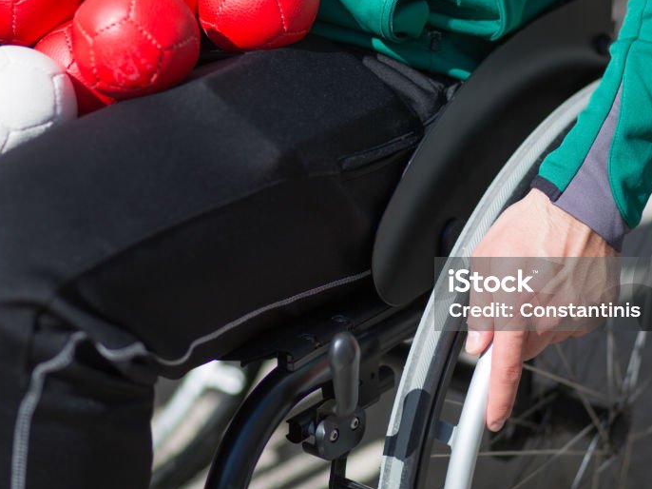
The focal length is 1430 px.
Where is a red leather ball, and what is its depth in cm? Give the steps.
Location: (134, 38)
Endpoints: (73, 47), (199, 31)
Span in the image = √((199 - 73)² + (47 - 31)²) = 127 px
Physical span ≈ 8.2 cm
Depth = focal length × physical span / span in the image = 1430 × 8.2 / 127 = 92.3 cm
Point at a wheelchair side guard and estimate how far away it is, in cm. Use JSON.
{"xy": [487, 137], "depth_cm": 102.2}
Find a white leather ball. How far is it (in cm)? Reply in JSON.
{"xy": [7, 101], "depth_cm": 92.4}
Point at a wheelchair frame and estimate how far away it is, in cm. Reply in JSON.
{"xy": [373, 316], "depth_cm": 101.7}
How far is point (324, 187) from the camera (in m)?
0.94
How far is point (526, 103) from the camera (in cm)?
105.9
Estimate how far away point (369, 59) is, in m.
1.03
